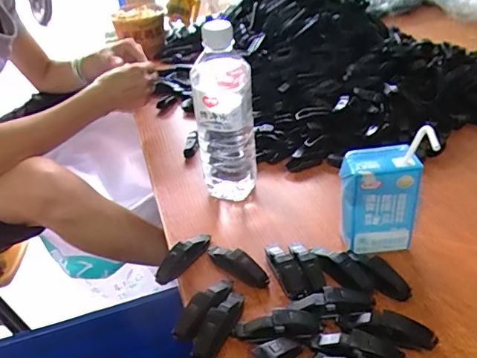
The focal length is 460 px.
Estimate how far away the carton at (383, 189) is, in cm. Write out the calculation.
Opposite edges: (431, 126), (348, 249)
True span ≈ 14.7 cm
Span in the image = √((431 - 348)² + (249 - 126)²) = 148 px
Distance from the camera = focal length × true span / span in the image = 460 × 14.7 / 148 = 45.7 cm
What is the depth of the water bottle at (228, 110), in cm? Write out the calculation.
Opposite edges: (217, 19), (228, 200)
True span ≈ 21.3 cm
Span in the image = √((228 - 217)² + (200 - 19)²) = 181 px
Distance from the camera = focal length × true span / span in the image = 460 × 21.3 / 181 = 54.1 cm
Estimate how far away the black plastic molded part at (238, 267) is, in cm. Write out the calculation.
Opposite edges: (210, 246), (268, 283)
True span ≈ 6.9 cm
Span in the image = √((268 - 210)² + (283 - 246)²) = 69 px
Distance from the camera = focal length × true span / span in the image = 460 × 6.9 / 69 = 46.0 cm
